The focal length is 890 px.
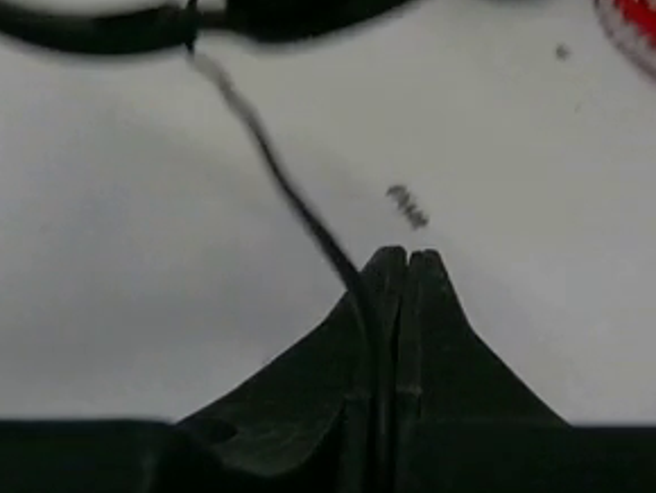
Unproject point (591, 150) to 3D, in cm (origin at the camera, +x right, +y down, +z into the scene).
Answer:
(16.1, -5.8, 52.7)

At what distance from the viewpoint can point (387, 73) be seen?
515 millimetres

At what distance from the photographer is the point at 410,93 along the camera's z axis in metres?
0.513

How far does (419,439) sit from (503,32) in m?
0.546

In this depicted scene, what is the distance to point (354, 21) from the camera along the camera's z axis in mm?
263

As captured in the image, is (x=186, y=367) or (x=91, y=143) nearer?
(x=186, y=367)

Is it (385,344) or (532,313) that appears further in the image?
(532,313)

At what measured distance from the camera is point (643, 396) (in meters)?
0.463

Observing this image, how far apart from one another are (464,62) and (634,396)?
0.720ft

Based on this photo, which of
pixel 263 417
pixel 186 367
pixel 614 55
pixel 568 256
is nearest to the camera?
pixel 263 417

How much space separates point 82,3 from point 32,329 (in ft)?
0.604

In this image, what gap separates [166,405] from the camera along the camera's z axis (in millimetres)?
408

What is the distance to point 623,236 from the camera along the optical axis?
50.4 cm

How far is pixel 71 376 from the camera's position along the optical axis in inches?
15.93

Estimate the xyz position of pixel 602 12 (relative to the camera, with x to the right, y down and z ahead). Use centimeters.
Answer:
(18.5, -15.7, 57.0)

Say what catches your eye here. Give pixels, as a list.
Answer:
- cord (281, 175)

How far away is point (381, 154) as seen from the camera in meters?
0.490

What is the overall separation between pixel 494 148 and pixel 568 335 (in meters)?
0.117
